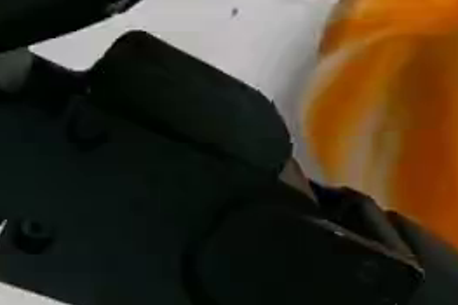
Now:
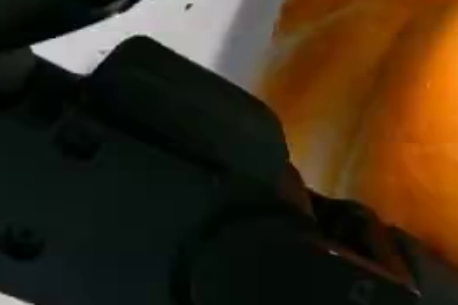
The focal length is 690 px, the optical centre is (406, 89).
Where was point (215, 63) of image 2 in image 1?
[271, 60]
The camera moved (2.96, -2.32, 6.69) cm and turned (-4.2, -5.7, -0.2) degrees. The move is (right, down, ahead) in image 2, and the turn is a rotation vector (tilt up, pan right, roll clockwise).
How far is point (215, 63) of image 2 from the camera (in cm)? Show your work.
In image 1: (271, 60)
Lens distortion: small
With the camera's turn undone = (271, 60) rotated by (4.2, 5.7, 0.2) degrees = (341, 9)
Parallax in x = 341 - 215 = 126 px
Pixels from centre = 341 - 406 = -65 px
Depth = (focal length * move right - pixels from centre * move ahead) / parallax = (690 * 2.96 - (-65) * 6.69) / 126 = (2042.4 - (-434.85)) / 126 = 2477.25 / 126 = 19.7 cm
